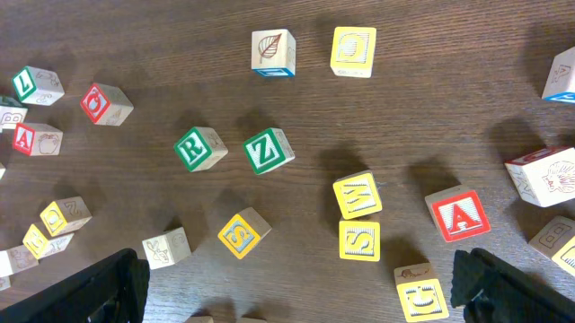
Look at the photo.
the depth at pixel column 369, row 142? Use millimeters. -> approx. 246 mm
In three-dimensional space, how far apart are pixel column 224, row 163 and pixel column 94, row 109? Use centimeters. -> approx. 14.3 cm
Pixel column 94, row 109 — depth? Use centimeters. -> approx. 29.1 cm
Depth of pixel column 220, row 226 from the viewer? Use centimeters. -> approx. 29.2 cm
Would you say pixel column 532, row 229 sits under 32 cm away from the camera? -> yes
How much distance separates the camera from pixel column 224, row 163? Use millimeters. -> approx. 287 mm
